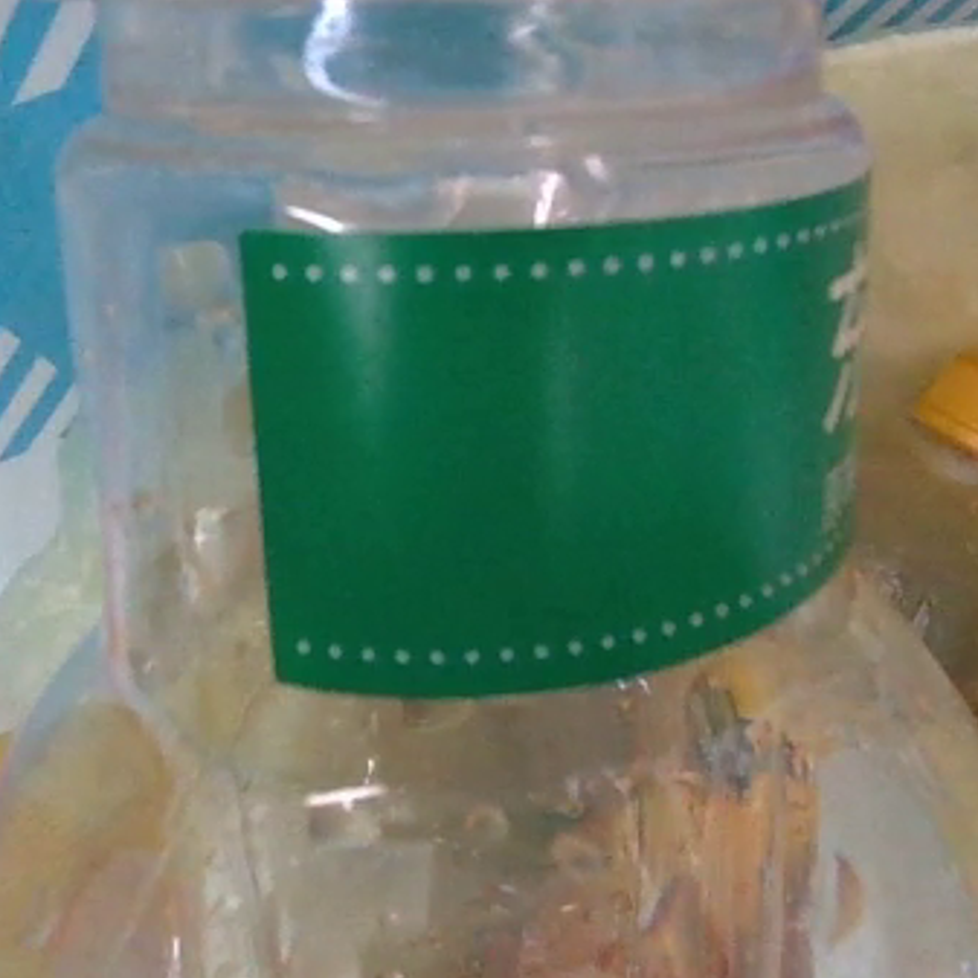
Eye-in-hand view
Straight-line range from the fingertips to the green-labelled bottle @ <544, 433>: 0.039 m.
